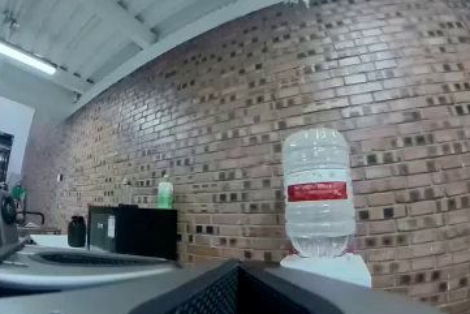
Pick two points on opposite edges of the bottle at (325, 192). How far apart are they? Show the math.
Actual size ≈ 21.6 cm
Opposite edges: (285, 194), (351, 191)
Apparent size = √((351 - 285)² + (194 - 191)²) = 66 px
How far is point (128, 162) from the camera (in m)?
1.516
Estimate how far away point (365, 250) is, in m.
0.717
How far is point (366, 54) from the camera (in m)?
0.863
